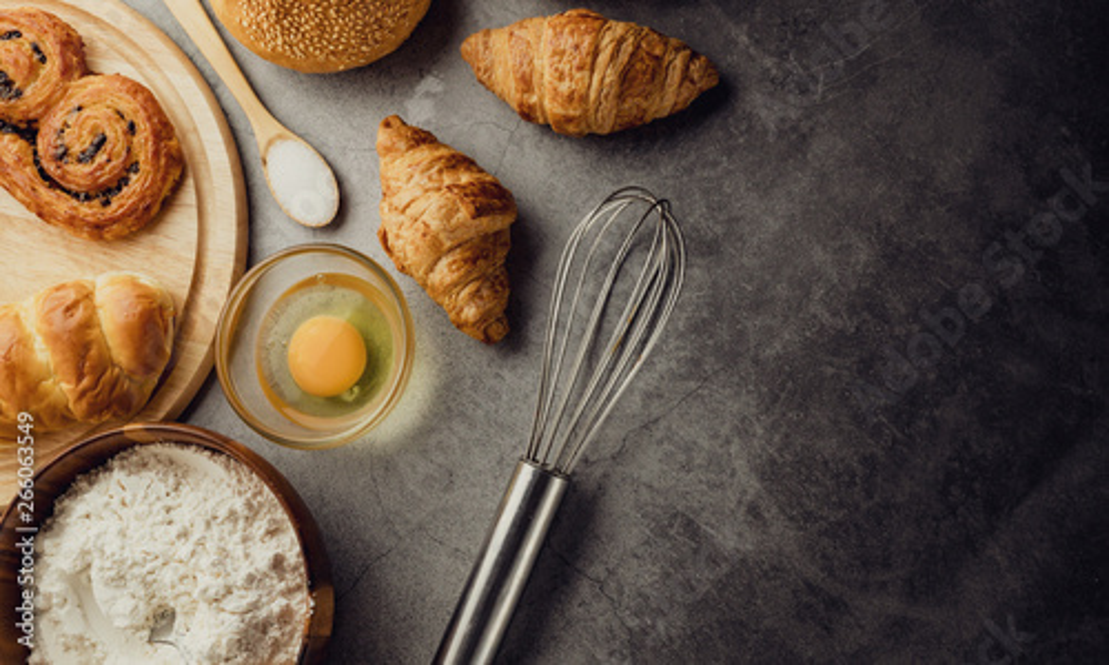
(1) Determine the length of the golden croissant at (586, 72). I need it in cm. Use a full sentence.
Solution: In real life, the golden croissant at (586, 72) is about 12.1 cm long.
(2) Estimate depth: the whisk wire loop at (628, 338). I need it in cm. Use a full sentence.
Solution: From where the picture was taken, the whisk wire loop at (628, 338) is about 40.7 cm away.
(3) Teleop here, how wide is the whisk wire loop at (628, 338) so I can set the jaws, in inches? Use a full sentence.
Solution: The true width of the whisk wire loop at (628, 338) is 2.2 in.
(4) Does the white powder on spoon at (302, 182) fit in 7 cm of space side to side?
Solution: yes
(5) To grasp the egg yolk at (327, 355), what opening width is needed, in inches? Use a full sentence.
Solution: The egg yolk at (327, 355) has a width of 1.5 in.
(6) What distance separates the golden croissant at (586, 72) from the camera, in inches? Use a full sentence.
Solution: From the lens, the golden croissant at (586, 72) is about 14.6 in away.
